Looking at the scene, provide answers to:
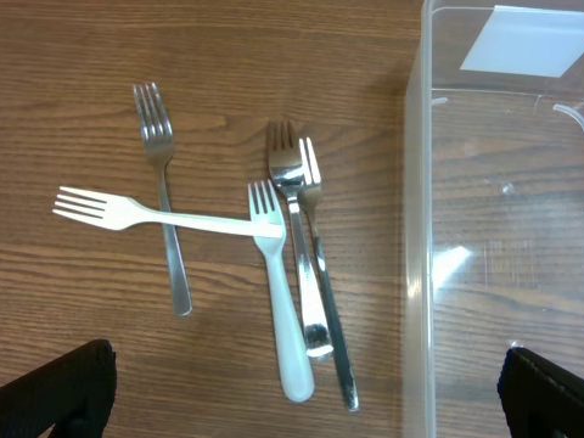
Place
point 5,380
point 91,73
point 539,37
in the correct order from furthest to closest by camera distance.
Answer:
point 91,73 > point 5,380 > point 539,37

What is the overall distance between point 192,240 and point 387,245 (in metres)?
0.15

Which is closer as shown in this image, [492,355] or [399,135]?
[492,355]

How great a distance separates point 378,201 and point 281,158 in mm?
83

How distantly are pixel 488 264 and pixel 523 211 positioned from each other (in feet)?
0.17

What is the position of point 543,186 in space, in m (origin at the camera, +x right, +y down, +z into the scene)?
(0.202, -0.026, 0.306)

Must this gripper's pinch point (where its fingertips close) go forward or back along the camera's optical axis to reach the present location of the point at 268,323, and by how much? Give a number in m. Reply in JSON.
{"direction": "forward", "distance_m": 0.195}

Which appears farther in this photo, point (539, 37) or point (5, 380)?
point (5, 380)

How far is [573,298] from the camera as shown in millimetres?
284

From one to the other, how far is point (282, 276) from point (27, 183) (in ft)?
0.72

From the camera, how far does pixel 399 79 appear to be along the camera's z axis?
33.5 centimetres

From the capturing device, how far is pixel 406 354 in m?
0.28

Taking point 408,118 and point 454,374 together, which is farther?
point 408,118

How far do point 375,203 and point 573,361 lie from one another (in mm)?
183

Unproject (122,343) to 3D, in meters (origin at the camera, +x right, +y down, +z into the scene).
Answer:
(-0.123, 0.091, 0.291)

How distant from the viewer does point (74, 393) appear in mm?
81

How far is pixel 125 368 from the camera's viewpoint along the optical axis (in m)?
0.29

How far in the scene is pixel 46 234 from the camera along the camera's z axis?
314 millimetres

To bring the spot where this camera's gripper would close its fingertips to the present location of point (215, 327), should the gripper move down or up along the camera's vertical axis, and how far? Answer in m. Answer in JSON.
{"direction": "down", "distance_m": 0.045}

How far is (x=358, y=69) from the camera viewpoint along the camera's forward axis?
1.111 feet

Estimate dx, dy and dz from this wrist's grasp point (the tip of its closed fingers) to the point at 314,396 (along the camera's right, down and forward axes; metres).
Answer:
(0.012, 0.091, 0.182)

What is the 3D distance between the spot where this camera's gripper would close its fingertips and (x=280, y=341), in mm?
197

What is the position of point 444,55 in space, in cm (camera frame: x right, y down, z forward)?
(11.4, -12.2, 28.9)

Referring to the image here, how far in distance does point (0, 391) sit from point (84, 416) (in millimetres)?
21

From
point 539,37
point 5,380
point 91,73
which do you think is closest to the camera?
point 539,37

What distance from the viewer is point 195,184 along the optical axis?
0.32 m

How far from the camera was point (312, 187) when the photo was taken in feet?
1.02
